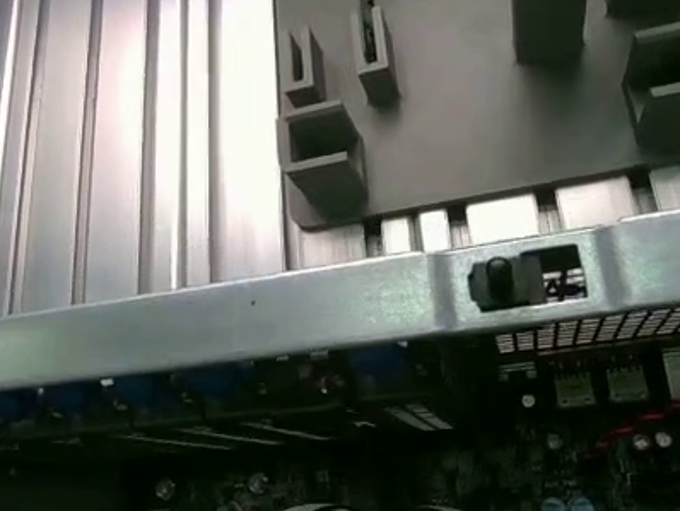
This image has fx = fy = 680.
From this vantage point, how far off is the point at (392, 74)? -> Roughly 0.318 meters.
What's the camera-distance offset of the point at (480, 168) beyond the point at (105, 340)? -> Roughly 0.170 meters.
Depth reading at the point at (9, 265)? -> Roughly 0.368 meters.
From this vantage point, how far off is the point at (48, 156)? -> Roughly 0.386 meters.
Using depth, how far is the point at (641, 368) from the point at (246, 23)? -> Roughly 0.274 meters.
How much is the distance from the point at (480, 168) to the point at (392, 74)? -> Roughly 0.061 meters.
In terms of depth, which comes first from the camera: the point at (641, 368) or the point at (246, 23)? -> The point at (641, 368).
